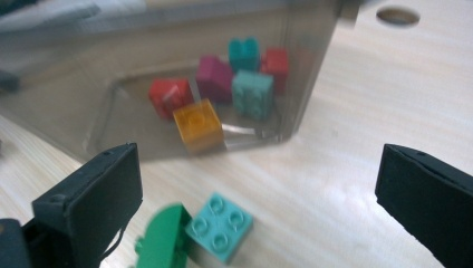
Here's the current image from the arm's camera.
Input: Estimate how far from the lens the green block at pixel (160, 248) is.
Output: 13.4 centimetres
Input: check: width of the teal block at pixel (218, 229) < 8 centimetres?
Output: yes
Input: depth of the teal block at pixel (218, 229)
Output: 14.9 centimetres
